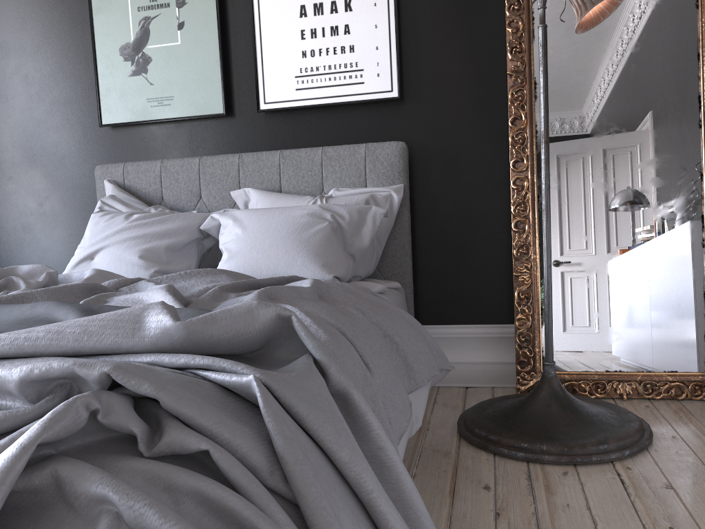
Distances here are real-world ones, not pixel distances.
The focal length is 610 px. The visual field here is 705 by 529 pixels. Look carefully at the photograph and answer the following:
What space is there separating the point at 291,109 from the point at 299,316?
190cm

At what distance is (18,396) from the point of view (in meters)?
0.86

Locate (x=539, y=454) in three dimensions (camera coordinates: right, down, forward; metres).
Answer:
(0.68, 0.64, 2.22)

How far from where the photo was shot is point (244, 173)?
325 cm

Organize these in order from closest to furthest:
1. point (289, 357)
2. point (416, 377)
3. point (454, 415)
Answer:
1. point (289, 357)
2. point (416, 377)
3. point (454, 415)

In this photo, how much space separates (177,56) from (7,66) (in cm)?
115

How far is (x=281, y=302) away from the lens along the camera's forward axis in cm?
186

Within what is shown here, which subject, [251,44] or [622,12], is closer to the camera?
[622,12]

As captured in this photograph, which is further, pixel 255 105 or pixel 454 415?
pixel 255 105

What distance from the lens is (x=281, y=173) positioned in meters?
3.21

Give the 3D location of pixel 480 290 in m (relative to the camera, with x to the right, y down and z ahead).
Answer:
(0.68, 0.07, 3.21)

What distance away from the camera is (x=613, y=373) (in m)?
2.90

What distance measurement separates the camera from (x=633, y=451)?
2223 millimetres

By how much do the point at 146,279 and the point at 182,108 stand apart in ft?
5.05

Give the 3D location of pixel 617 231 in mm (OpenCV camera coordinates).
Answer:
(1260, -213, 2899)

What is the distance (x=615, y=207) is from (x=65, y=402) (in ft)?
8.88

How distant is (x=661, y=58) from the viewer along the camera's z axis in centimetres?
285

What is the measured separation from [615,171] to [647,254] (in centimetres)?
42

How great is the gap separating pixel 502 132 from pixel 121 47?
85.7 inches

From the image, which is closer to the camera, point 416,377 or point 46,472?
point 46,472

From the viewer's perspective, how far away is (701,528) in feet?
5.64

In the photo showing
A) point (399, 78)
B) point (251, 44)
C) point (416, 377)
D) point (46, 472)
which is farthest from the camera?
point (251, 44)

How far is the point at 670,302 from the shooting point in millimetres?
2853
